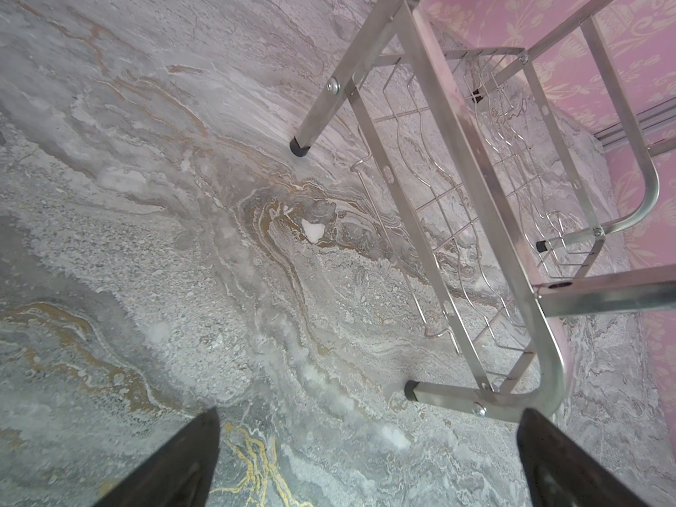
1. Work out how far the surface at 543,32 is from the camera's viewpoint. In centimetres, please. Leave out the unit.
46.3
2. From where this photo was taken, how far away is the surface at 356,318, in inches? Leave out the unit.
10.5
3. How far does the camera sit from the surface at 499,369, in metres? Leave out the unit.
0.341
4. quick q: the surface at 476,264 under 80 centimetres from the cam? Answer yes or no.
yes
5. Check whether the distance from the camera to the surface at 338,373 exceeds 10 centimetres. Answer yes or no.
yes
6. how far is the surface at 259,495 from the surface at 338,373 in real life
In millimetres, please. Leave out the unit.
87
